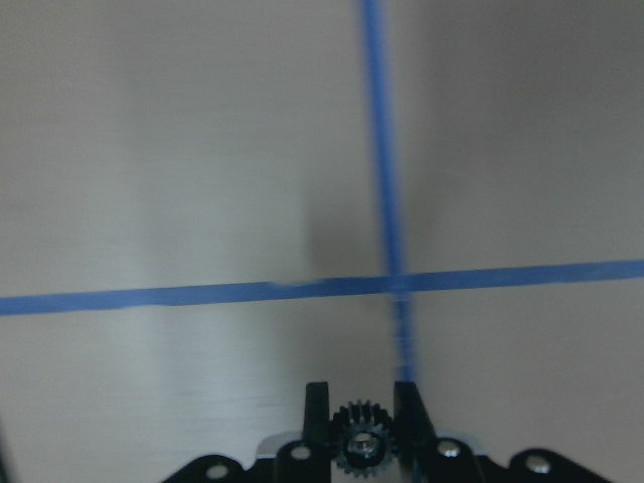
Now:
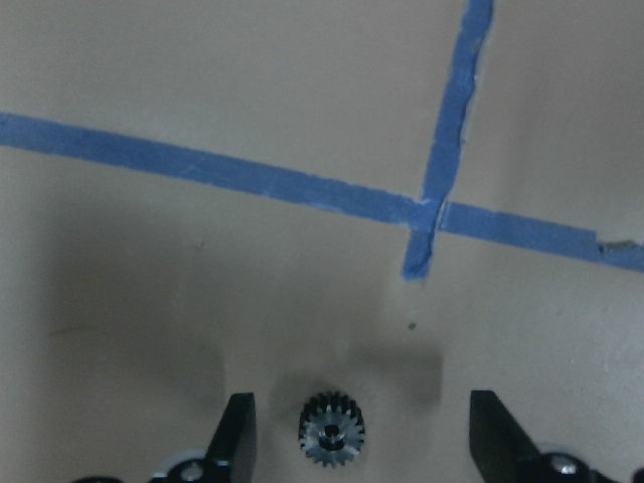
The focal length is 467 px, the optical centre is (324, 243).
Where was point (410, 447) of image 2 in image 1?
out of view
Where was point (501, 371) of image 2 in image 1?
out of view
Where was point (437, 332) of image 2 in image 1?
out of view
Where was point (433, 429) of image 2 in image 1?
out of view
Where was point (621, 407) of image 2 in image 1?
out of view
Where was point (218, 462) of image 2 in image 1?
on the gripper
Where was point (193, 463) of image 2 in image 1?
on the gripper
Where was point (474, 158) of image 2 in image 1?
out of view
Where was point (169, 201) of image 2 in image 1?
out of view
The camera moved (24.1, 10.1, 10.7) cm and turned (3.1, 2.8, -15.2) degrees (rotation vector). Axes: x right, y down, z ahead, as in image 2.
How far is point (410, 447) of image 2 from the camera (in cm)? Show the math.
Same point in image 1: out of view, so can't triangulate
Depth by eye ≈ 16.4 cm
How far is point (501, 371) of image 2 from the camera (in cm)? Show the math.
Same point in image 1: out of view, so can't triangulate
Depth by eye ≈ 16.0 cm
